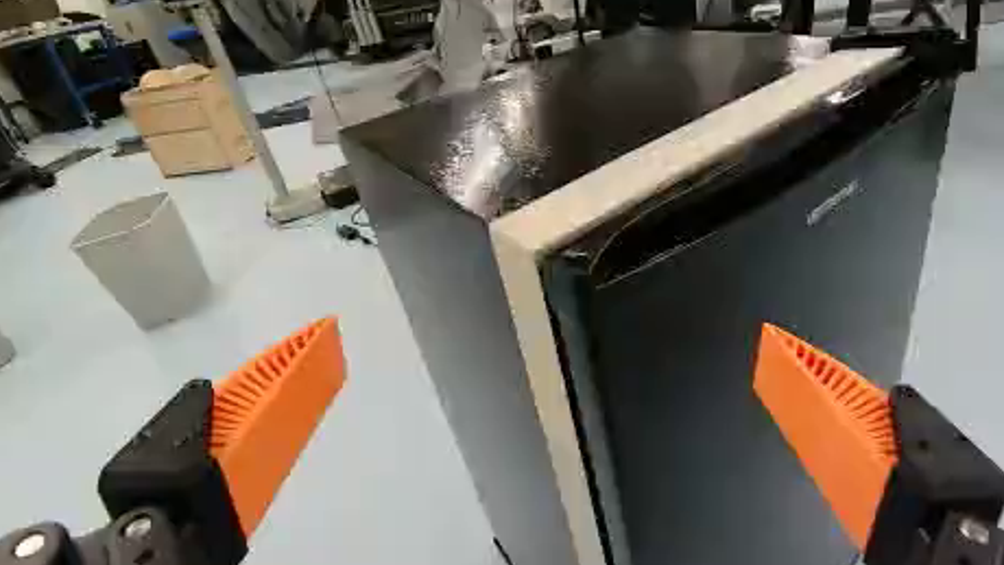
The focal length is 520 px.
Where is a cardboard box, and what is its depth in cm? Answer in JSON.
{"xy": [182, 114], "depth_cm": 290.8}
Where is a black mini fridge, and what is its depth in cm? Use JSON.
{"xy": [601, 219], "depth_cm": 29.8}
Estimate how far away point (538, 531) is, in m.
0.590
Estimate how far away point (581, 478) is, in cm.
38.3
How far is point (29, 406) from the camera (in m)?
1.493
